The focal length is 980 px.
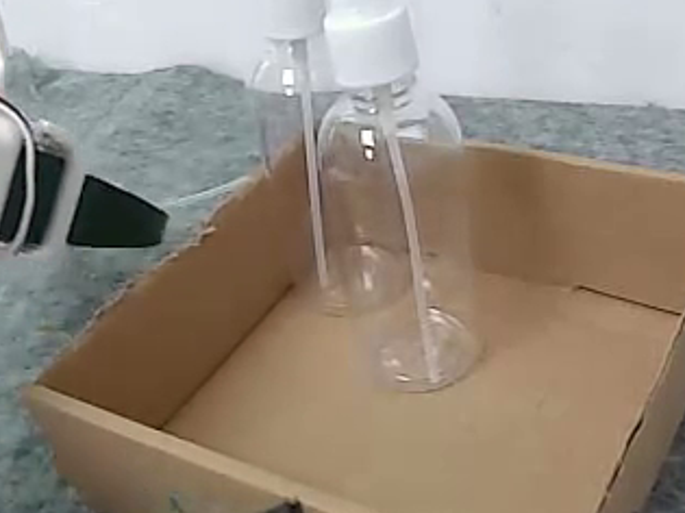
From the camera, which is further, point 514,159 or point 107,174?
point 107,174

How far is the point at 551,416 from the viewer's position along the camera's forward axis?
15.11 inches

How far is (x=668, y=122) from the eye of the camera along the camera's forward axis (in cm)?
53.7

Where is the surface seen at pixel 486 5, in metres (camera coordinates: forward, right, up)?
(0.571, 0.082, 0.143)

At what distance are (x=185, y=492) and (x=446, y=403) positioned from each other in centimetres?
12.7

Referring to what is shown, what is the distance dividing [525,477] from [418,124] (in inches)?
5.46

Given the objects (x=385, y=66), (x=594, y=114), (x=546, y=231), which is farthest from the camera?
(x=594, y=114)

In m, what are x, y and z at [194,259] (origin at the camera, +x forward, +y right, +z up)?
(0.404, -0.060, -0.002)

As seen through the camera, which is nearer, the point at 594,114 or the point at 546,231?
the point at 546,231

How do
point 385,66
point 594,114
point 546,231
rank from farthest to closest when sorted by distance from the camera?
point 594,114 → point 546,231 → point 385,66

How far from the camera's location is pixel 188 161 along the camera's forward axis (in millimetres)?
579

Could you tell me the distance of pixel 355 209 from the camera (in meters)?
0.384

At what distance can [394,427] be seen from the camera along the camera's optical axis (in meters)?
0.393

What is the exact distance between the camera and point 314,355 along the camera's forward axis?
432 millimetres

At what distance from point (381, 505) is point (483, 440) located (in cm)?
5.0

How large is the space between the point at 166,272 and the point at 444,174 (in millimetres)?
116

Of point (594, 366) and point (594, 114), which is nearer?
point (594, 366)

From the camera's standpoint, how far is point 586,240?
1.369ft

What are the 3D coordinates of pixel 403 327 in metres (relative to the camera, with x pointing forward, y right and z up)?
(0.405, 0.025, -0.029)

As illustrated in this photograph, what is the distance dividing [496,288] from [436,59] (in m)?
0.206

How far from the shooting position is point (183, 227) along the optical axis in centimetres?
54.3

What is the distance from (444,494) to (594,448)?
6.1 centimetres

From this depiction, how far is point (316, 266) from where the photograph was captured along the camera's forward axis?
45.4cm
